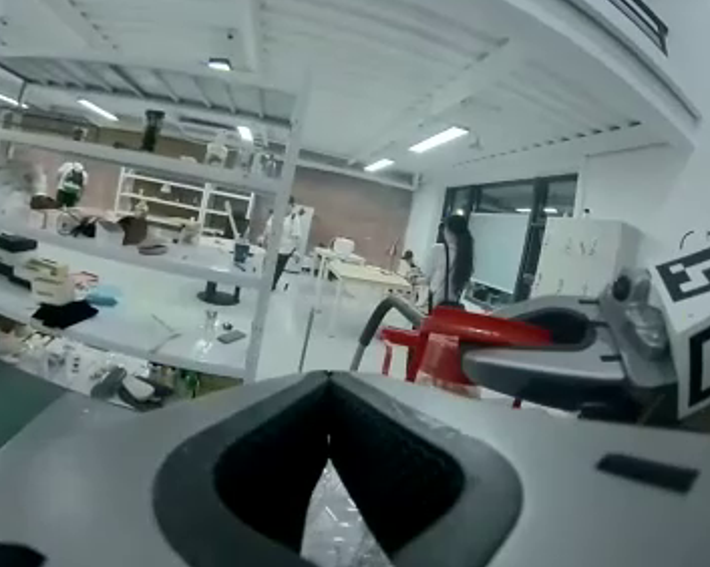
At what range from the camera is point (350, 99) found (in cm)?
322.0

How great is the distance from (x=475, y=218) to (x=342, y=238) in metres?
2.40

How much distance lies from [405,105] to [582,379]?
145.53 inches

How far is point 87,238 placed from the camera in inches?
41.19

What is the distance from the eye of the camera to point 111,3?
1.44 metres

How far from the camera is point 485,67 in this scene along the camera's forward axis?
1994 mm

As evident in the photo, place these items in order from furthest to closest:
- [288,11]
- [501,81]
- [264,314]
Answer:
[501,81] > [288,11] > [264,314]

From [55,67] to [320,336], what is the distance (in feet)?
10.84

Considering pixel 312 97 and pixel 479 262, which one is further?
pixel 479 262

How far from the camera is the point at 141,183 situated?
4.31 metres

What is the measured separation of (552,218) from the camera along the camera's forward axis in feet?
9.89

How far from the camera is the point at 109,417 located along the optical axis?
35.18 inches

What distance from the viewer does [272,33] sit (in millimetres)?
2014

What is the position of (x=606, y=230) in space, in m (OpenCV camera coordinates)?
(2.339, -0.391, 2.417)

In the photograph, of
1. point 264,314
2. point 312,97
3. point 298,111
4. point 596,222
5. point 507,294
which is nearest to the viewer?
point 298,111

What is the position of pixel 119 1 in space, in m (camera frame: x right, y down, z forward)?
(-1.990, -2.332, 1.429)

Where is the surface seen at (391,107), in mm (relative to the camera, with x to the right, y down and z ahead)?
(479, -2094, 3272)

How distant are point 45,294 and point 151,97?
1.27m

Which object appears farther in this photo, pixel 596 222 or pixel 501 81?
pixel 596 222

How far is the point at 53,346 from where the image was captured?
1.33 m

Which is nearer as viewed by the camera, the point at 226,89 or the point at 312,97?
the point at 226,89

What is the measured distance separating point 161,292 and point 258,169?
3001 mm

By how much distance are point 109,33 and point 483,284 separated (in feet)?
20.41
